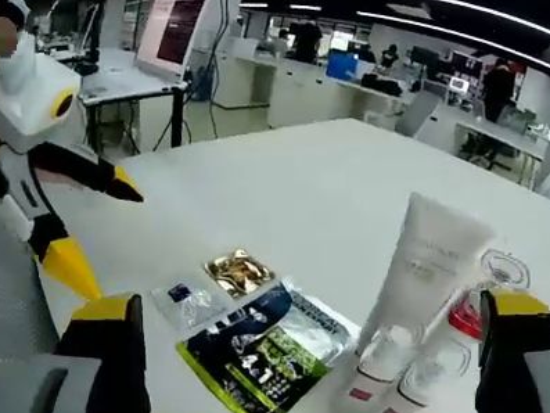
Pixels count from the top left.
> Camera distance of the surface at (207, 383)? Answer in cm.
Roughly 22 centimeters.
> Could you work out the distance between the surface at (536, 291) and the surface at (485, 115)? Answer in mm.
I get 3541 millimeters.
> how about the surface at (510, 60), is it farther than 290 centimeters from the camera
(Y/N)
Y
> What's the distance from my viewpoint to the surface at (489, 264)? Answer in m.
The depth is 0.15 meters.
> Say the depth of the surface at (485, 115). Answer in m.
The camera is 2.84 meters from the surface at (485, 115).
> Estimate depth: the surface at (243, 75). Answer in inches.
It's about 140 inches away.
